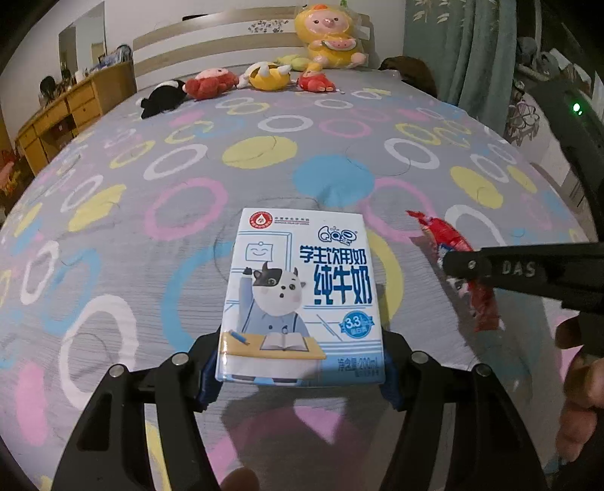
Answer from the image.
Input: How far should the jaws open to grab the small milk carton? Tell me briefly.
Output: Measured across, the small milk carton comes to 62 millimetres.
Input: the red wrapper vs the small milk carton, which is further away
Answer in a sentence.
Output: Between the red wrapper and the small milk carton, the greater distance from the camera belongs to the red wrapper.
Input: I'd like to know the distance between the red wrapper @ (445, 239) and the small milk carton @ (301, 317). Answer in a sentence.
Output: The red wrapper @ (445, 239) and the small milk carton @ (301, 317) are 136 millimetres apart.
